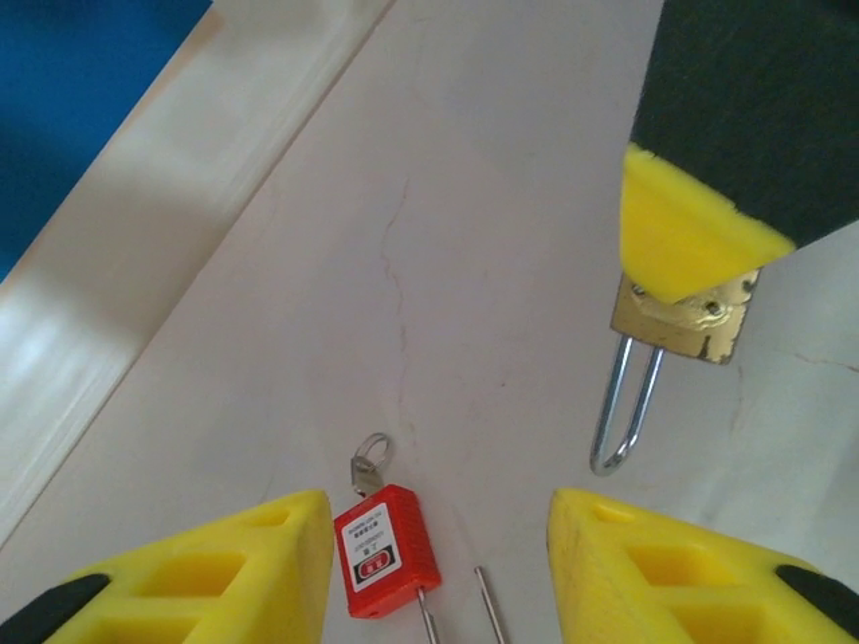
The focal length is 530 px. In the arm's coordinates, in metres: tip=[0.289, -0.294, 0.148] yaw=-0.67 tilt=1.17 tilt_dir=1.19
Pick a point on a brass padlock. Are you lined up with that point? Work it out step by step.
Brass padlock: pixel (683, 313)
Spot straight below the gripper: (649, 606)
Gap right in the picture: about 0.046 m
Gap up in the picture: about 0.049 m
Picture right, in the arm's axes = (cos(yaw), sin(yaw)) = (cos(-0.67), sin(-0.67)) = (0.784, -0.621)
Picture up, in the arm's axes = (-sin(yaw), cos(yaw)) = (0.621, 0.784)
Move = gap right * picture right + gap up * picture up = 0.046 * (0.784, -0.621) + 0.049 * (0.621, 0.784) = (0.066, 0.010) m
New position = tip + move = (0.289, -0.294) + (0.066, 0.010) = (0.355, -0.284) m
Distance to move = sqrt(0.066^2 + 0.010^2) = 0.067 m
Lined up (within 0.02 m)? 0.067 >= 0.02, so no
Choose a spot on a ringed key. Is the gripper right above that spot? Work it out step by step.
Ringed key: pixel (365, 464)
Spot straight below the gripper: (649, 606)
Gap right in the picture: about -0.124 m
Gap up in the picture: about 0.074 m
Picture right, in the arm's axes = (cos(yaw), sin(yaw)) = (cos(-0.67), sin(-0.67)) = (0.784, -0.621)
Picture up, in the arm's axes = (-sin(yaw), cos(yaw)) = (0.621, 0.784)
Move = gap right * picture right + gap up * picture up = -0.124 * (0.784, -0.621) + 0.074 * (0.621, 0.784) = (-0.051, 0.135) m
New position = tip + move = (0.289, -0.294) + (-0.051, 0.135) = (0.238, -0.159) m
Distance to move = sqrt((-0.051)^2 + 0.135^2) = 0.144 m
Lined up (within 0.02 m)? 0.144 >= 0.02, so no
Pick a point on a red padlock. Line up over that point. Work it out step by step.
Red padlock: pixel (385, 550)
Spot straight below the gripper: (649, 606)
Gap right in the picture: about -0.101 m
Gap up in the picture: about 0.028 m
Picture right, in the arm's axes = (cos(yaw), sin(yaw)) = (cos(-0.67), sin(-0.67)) = (0.784, -0.621)
Picture up, in the arm's axes = (-sin(yaw), cos(yaw)) = (0.621, 0.784)
Move = gap right * picture right + gap up * picture up = -0.101 * (0.784, -0.621) + 0.028 * (0.621, 0.784) = (-0.062, 0.085) m
New position = tip + move = (0.289, -0.294) + (-0.062, 0.085) = (0.227, -0.209) m
Distance to move = sqrt((-0.062)^2 + 0.085^2) = 0.105 m
Lined up before the move (within 0.02 m)? 0.105 >= 0.02, so no
